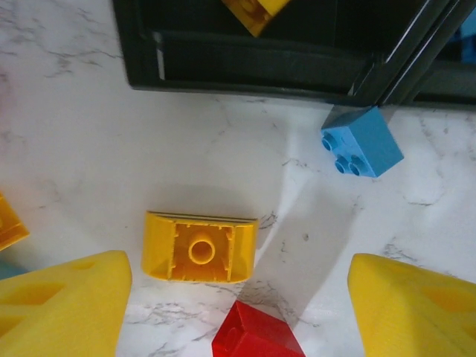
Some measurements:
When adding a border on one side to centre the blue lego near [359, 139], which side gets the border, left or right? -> right
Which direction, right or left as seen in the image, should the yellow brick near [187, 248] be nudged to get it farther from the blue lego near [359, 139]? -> left
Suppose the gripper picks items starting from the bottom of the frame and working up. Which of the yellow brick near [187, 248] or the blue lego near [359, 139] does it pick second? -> the blue lego
